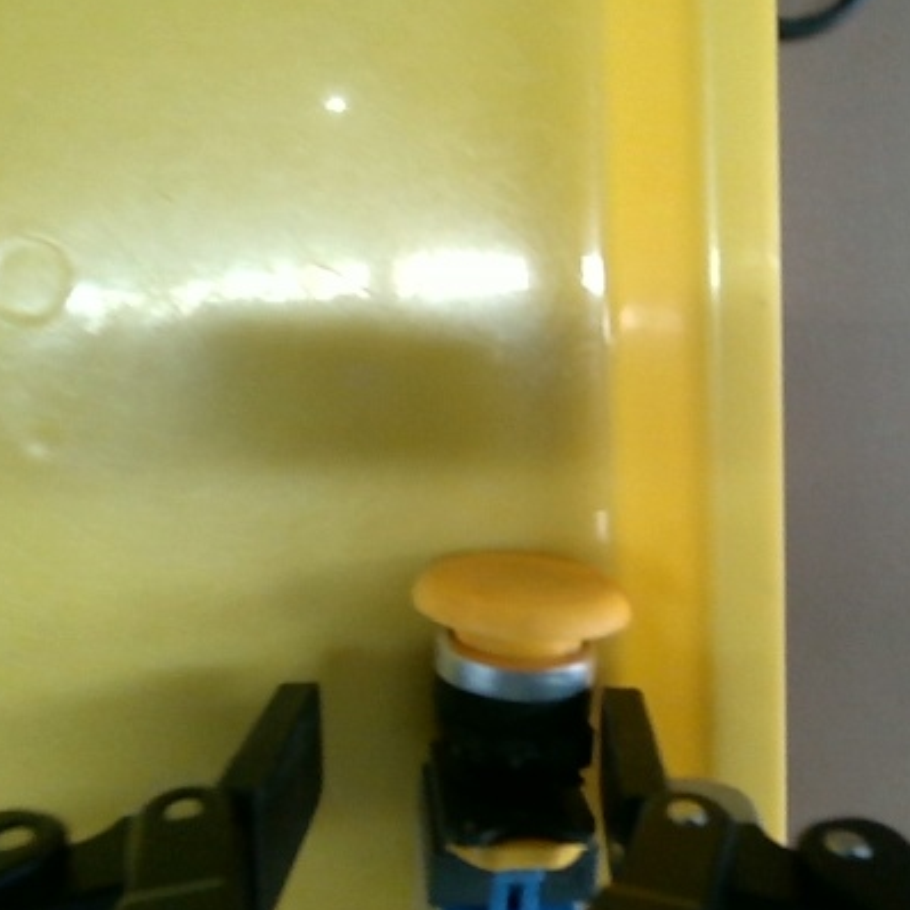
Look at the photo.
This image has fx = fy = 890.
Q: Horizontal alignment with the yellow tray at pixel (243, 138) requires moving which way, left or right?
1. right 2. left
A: 2
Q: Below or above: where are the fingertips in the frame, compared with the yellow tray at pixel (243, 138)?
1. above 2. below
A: 2
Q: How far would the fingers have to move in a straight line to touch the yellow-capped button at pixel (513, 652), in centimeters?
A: 2.3 cm
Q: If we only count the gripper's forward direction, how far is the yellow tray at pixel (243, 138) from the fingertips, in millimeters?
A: 13 mm
